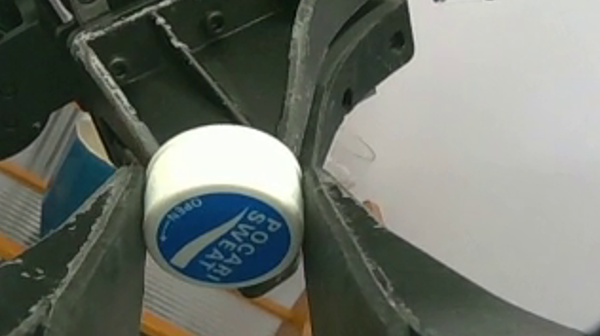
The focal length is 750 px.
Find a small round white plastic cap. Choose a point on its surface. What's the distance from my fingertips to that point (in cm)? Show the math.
Where the fingertips would meet: pixel (218, 183), depth: about 14.9 cm
Small round white plastic cap: pixel (223, 192), depth: about 12.9 cm
Forward = object depth - fingertip depth = 12.9 - 14.9 = -2.0 cm
Right of the fingertips: about 0.1 cm
Down from the fingertips: about -0.1 cm
Straight-line distance = sqrt(forward^2 + right^2 + down^2) = sqrt((-2.0)^2 + 0.1^2 + (-0.1)^2) = 2.0 cm
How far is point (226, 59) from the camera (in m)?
0.202
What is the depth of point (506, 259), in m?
0.700
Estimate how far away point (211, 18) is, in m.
0.204
